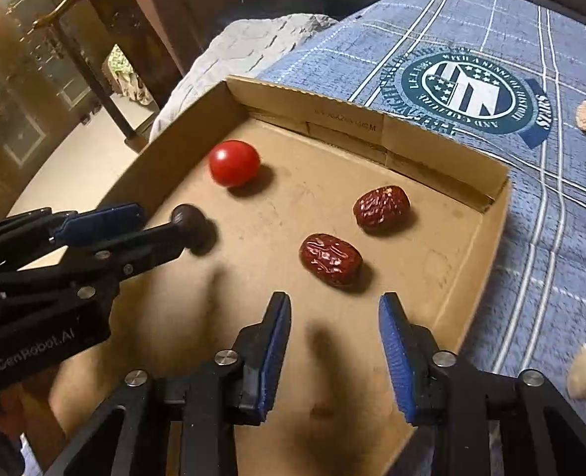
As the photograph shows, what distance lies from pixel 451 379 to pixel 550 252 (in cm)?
12.3

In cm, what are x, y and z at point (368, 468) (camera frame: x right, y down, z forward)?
(2.9, 10.4, 10.5)

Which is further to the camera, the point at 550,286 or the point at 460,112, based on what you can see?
the point at 460,112

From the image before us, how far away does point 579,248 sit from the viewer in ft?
0.388

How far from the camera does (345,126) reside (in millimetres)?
167

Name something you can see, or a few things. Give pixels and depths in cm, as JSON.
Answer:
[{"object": "shallow cardboard box", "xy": [433, 149], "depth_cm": 13.8}, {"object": "red cherry tomato", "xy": [234, 162], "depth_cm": 17.1}]

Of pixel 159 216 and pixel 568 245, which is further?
pixel 159 216

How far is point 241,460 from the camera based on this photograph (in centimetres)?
11.7

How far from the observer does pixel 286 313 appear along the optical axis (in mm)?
108

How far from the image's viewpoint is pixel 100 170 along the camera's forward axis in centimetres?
165.4

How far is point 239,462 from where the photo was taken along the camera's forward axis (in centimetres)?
11.7

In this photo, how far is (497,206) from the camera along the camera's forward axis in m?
0.123

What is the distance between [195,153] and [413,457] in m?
0.227

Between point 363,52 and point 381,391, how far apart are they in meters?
0.279

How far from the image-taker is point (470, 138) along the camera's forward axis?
0.563ft

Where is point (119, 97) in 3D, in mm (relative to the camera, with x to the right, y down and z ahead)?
(-1546, -1172, 2138)

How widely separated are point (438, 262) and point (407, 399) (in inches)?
3.65
